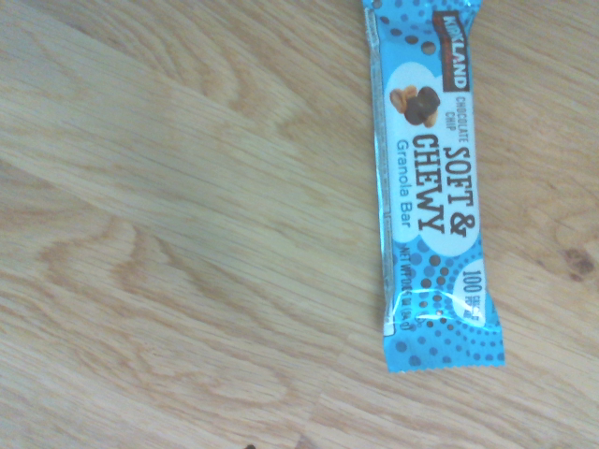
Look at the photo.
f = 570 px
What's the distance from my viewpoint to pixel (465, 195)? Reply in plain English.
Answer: In this image, the depth of pixel (465, 195) is roughly 7.5 in.
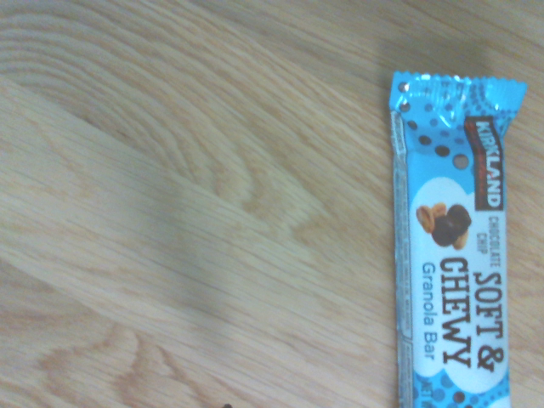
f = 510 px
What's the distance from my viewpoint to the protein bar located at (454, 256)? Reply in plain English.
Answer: In this image, the depth of the protein bar located at (454, 256) is roughly 6.3 in.
